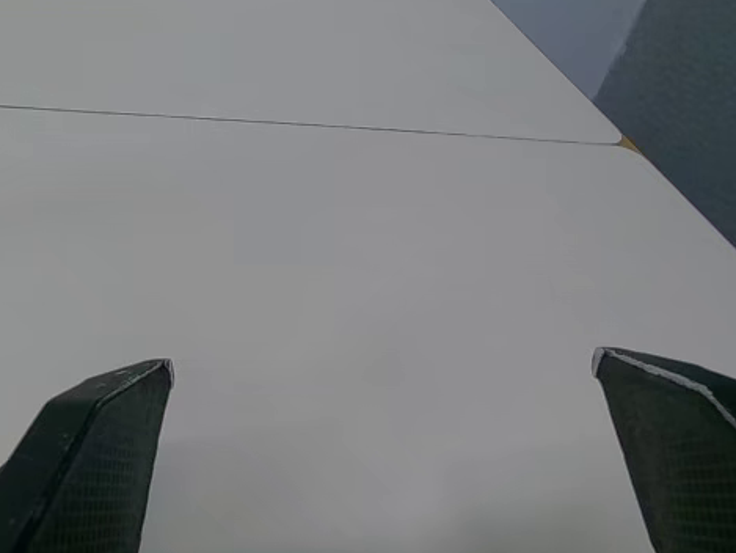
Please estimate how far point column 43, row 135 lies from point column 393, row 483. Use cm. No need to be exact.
About 16 cm
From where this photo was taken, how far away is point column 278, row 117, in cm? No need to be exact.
About 25 cm
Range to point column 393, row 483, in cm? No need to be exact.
About 13 cm
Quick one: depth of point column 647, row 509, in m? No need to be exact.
About 0.09 m
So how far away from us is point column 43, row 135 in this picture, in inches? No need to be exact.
About 8 in
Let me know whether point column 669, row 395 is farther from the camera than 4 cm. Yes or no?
Yes
